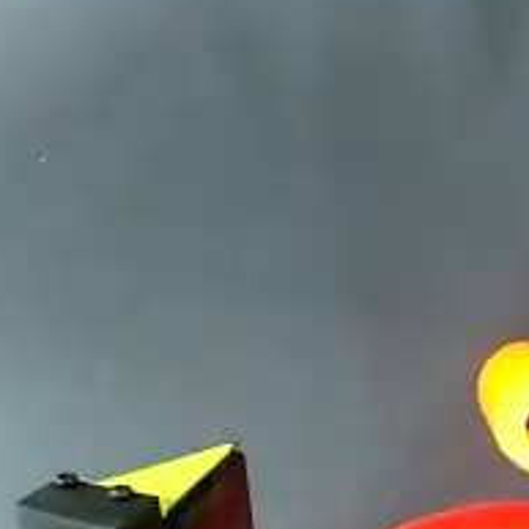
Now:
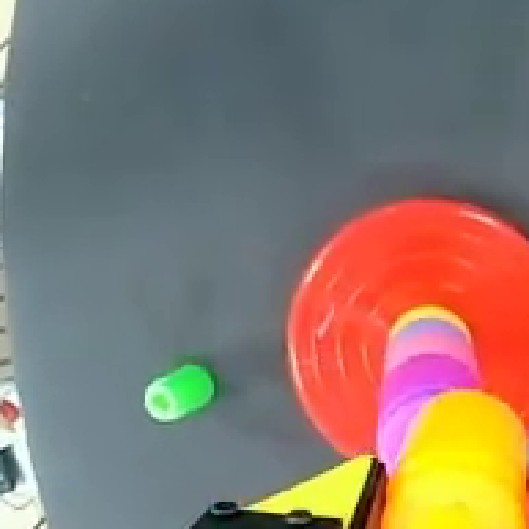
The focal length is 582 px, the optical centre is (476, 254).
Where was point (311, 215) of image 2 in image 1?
[360, 483]
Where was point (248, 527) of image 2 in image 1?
on the gripper
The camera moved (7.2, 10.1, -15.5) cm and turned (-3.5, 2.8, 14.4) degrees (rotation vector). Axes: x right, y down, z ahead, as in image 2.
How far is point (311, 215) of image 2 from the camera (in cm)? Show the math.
In image 1: (360, 483)
Lens distortion: too large to triangulate
Estimated depth ≈ 34.7 cm
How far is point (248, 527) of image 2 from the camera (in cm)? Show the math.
In image 1: it moves with the camera, so can't triangulate
Estimated depth ≈ 7.8 cm
